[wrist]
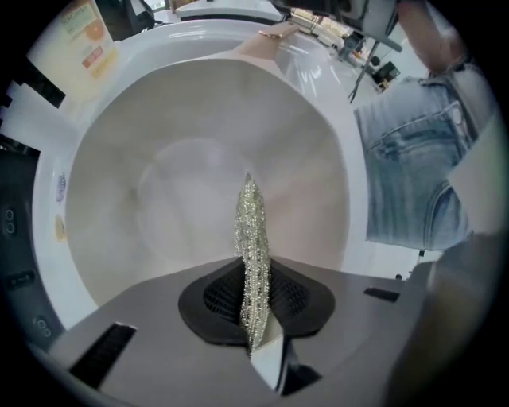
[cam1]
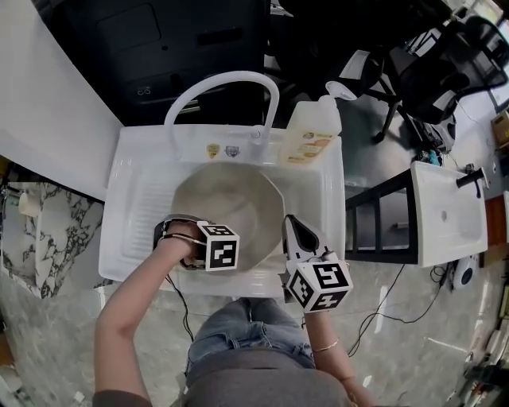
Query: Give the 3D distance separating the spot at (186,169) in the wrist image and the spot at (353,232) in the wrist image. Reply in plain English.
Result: Roughly 32.5 cm.
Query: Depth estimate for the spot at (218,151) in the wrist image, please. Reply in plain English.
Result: Roughly 16.8 cm.
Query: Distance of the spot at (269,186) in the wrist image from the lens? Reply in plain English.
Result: That's 18.2 cm.
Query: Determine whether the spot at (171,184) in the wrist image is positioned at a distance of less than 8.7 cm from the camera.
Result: no
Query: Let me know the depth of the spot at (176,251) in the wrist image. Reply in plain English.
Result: That's 15.8 cm.
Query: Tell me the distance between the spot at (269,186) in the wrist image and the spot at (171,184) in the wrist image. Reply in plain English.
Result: It comes to 14.8 cm.
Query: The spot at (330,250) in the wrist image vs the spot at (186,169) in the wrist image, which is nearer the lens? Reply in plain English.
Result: Should be the spot at (186,169) in the wrist image.
